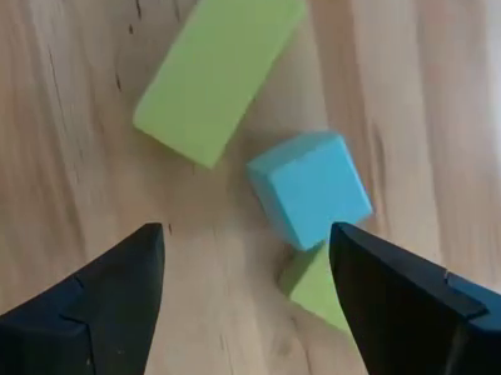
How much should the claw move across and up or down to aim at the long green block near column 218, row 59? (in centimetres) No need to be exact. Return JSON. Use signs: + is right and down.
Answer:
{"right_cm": -1, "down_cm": -4}
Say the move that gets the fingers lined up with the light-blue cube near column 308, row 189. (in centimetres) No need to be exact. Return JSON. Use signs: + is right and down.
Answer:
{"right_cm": 2, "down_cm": 0}
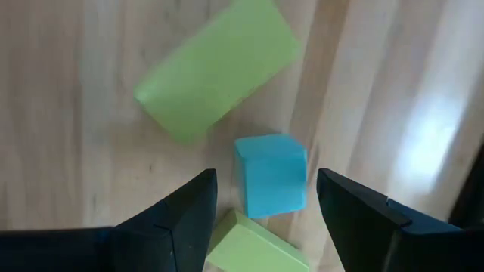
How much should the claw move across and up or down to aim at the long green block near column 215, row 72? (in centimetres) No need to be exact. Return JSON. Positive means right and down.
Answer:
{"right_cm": -2, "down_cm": -5}
